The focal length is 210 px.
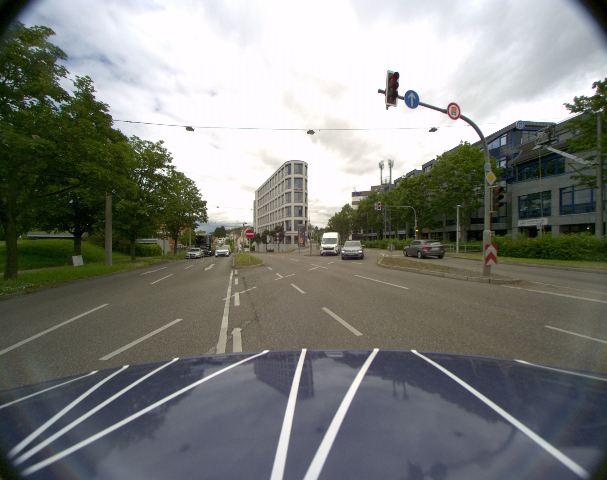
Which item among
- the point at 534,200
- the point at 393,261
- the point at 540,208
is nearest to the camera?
the point at 393,261

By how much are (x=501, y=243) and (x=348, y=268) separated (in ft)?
46.4

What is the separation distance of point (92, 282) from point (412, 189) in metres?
42.1

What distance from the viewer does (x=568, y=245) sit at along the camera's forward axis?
43.1 ft

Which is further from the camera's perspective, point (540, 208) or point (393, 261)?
point (540, 208)

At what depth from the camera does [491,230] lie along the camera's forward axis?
2938 cm

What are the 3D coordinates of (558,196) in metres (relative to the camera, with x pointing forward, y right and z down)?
(21.84, 26.02, -4.69)

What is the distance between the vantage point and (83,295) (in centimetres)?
742

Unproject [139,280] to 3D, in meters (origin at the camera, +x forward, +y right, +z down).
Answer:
(10.39, -8.03, 1.87)

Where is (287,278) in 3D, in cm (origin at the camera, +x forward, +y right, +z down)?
(979, -80, 164)

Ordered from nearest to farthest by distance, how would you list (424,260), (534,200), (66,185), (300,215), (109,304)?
(109,304) → (66,185) → (424,260) → (534,200) → (300,215)

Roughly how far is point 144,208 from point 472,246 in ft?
112

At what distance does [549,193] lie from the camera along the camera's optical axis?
77.7ft

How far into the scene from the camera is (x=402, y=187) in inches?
1475

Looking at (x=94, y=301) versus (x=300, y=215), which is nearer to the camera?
(x=94, y=301)

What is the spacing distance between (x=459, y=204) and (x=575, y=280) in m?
23.5

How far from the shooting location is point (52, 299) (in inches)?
279

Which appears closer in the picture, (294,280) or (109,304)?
(109,304)

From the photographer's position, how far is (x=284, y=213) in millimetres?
53102

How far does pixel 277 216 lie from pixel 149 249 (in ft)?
108

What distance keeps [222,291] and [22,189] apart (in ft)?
29.3

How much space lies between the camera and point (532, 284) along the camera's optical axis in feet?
23.8

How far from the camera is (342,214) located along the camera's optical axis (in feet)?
252
